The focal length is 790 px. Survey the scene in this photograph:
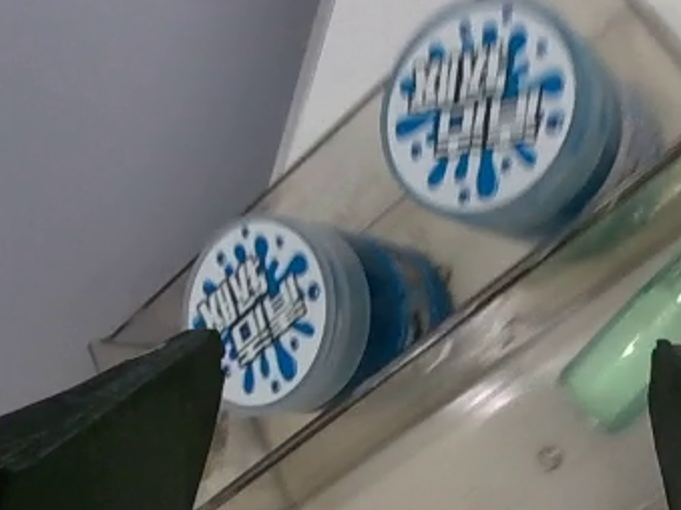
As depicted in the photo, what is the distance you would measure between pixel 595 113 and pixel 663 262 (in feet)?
0.23

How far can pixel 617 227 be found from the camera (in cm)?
24.6

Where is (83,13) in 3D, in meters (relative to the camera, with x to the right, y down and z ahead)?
(-0.097, -0.092, 0.319)

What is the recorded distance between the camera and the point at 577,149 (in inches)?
7.98

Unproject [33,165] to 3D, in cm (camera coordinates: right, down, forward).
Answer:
(-11.4, -3.3, 31.7)

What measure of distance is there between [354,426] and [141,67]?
0.564ft

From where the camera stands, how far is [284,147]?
1.197 ft

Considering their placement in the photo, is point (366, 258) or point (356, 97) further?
point (356, 97)

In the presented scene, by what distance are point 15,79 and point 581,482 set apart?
246 millimetres

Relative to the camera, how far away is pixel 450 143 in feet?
0.72

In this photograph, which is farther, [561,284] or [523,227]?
[561,284]

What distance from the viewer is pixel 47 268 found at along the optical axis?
33.0cm

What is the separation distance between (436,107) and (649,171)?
62mm

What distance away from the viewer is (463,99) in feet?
0.72

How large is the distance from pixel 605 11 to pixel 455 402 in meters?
0.15

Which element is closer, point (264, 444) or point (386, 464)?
point (386, 464)

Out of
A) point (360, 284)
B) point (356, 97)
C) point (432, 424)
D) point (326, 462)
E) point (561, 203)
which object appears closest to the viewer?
point (561, 203)

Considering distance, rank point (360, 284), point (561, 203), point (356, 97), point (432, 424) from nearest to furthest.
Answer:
point (561, 203) → point (360, 284) → point (432, 424) → point (356, 97)

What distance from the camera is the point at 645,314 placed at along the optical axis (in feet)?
0.80

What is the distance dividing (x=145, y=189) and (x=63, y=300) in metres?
0.06

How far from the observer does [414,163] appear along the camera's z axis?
226 mm

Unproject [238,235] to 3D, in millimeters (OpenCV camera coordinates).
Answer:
(-32, -6, 264)

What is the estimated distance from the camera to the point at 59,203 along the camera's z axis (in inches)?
12.93
